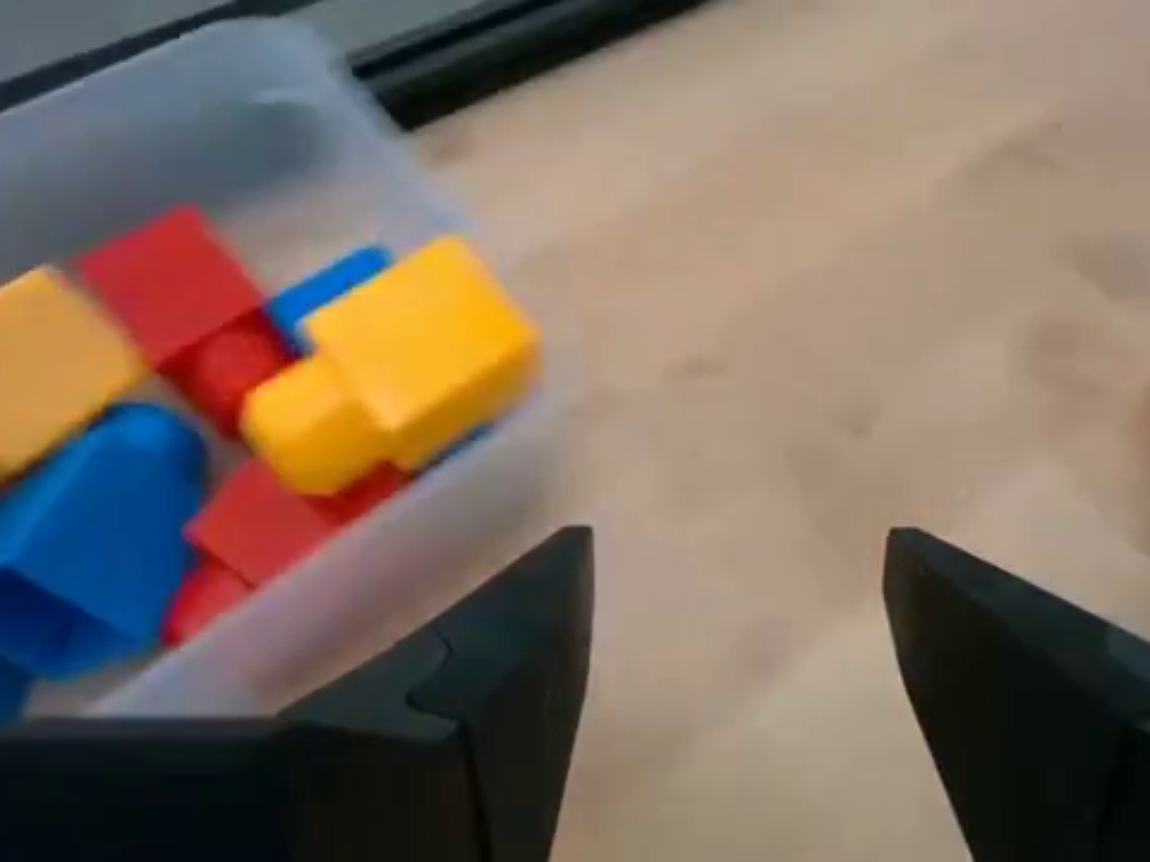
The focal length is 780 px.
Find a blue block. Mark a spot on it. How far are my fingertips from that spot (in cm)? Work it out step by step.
Where the fingertips would meet: at (737, 574), depth ≈ 11.0 cm
Blue block: at (49, 583), depth ≈ 14.5 cm
Forward = object depth − fingertip depth = 14.5 − 11.0 = 3.5 cm
Right of the fingertips ≈ -12.6 cm
Down from the fingertips ≈ 0.8 cm
Distance = √(forward² + right² + down²) = √(3.5² + (-12.6)² + 0.8²) = 13.1 cm
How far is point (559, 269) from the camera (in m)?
0.243
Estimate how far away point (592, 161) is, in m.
0.261
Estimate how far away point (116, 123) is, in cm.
17.8
